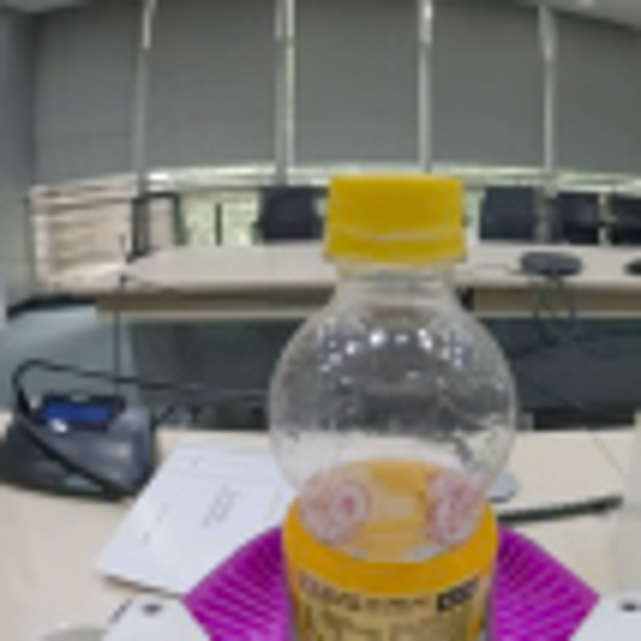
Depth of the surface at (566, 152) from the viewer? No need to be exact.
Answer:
196in from the camera.
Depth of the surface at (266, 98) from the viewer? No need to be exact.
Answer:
186in from the camera.
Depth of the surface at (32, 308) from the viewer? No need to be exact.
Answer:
193in from the camera.
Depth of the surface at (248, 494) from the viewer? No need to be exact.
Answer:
18in from the camera.
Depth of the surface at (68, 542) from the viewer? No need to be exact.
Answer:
16in from the camera.
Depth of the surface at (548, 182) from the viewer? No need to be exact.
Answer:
199in from the camera.
